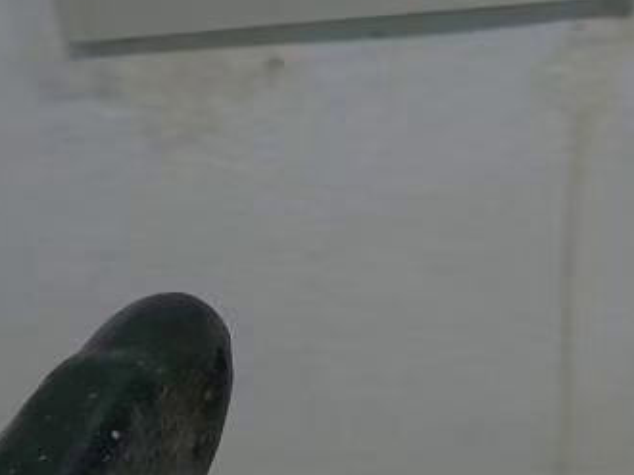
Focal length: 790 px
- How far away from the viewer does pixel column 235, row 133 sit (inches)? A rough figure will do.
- About 16 in
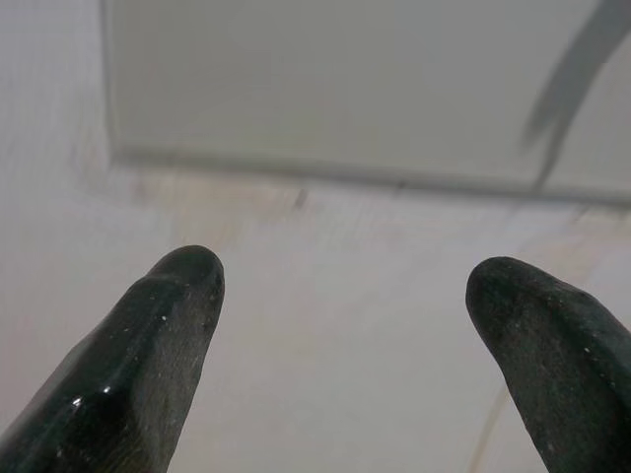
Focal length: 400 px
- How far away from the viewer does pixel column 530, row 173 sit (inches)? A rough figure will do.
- About 8 in
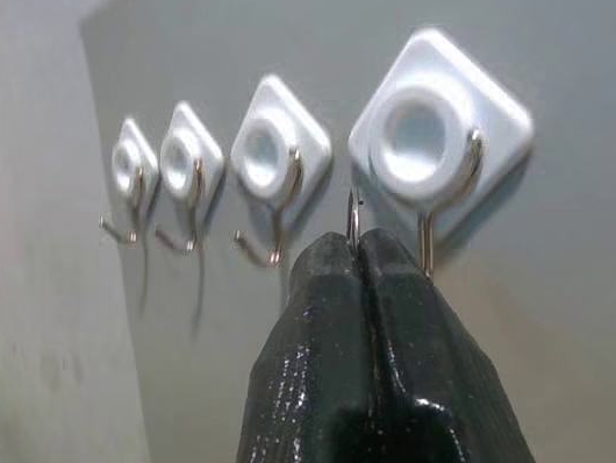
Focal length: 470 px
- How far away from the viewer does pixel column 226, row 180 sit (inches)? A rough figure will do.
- About 8 in
